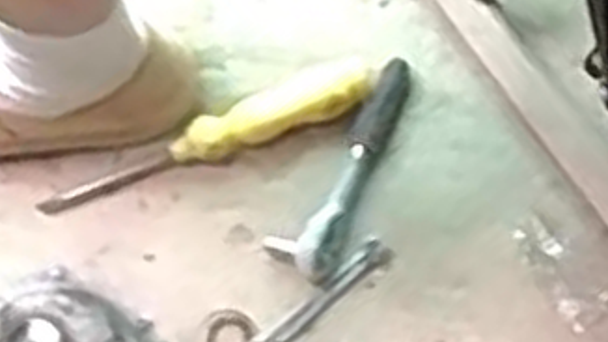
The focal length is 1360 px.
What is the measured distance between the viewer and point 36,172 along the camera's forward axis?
32.27 inches

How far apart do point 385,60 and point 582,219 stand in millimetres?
156

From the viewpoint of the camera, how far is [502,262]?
79.7 cm

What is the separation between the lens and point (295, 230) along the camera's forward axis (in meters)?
0.805

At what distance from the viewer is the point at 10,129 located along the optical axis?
787 millimetres

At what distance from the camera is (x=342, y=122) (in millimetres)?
824

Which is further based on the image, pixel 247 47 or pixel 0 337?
pixel 247 47

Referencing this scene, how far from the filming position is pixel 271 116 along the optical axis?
2.669 feet

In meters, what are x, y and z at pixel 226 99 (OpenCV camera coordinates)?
(-0.047, -0.043, 0.835)

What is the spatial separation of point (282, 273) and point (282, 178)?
6.1 centimetres

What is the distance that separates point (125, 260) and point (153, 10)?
0.552 feet

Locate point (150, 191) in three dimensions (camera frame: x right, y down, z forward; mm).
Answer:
(-92, 12, 820)

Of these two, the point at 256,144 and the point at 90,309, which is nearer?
the point at 90,309

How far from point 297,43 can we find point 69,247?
18.6cm

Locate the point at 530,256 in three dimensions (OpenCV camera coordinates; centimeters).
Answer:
(13.1, 5.0, 78.3)

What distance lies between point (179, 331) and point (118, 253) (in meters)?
0.060

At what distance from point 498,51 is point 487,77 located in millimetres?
21

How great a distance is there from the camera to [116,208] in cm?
81.6

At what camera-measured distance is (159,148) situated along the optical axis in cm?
82.2

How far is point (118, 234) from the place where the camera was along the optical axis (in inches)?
32.00
